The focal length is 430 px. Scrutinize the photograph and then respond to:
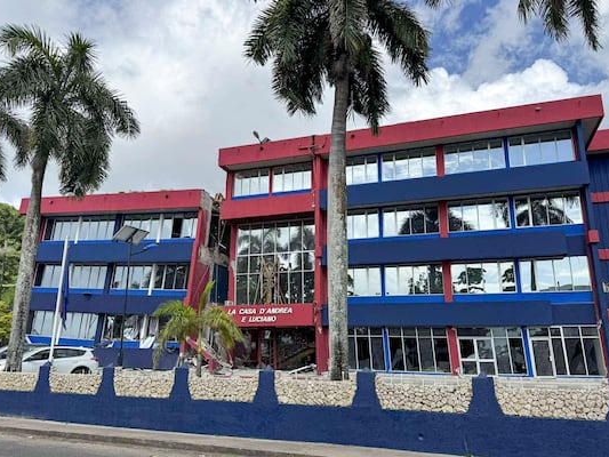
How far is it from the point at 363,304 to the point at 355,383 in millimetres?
13602

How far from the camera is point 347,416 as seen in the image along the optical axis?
9.22 meters

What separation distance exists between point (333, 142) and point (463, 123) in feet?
42.2

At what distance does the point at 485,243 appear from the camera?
21020mm

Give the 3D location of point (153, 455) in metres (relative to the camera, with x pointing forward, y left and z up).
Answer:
(9.14, 3.17, -4.77)

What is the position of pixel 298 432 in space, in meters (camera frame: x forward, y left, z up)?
(9.57, 0.12, -4.55)

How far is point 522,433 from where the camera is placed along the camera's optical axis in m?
7.92

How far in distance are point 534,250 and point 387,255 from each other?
7.05 m

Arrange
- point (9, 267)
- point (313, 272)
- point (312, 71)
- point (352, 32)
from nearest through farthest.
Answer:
point (352, 32) → point (312, 71) → point (313, 272) → point (9, 267)

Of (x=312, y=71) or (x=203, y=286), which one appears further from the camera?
(x=203, y=286)

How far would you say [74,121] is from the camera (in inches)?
614

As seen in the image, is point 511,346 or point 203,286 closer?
point 511,346

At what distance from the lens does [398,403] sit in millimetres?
8970

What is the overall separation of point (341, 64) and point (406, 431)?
9.66 m

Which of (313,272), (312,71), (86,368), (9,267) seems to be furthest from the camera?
(9,267)

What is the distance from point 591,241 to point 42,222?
3485 centimetres

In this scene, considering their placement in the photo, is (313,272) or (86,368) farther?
(313,272)

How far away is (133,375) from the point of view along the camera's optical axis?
11.7 meters

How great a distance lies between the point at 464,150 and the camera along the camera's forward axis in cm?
2292

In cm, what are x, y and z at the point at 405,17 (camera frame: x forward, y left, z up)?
(1246, -295, 617)

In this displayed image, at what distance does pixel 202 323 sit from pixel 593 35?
47.5 feet

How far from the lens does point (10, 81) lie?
14692mm

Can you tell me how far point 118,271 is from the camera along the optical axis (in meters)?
29.3
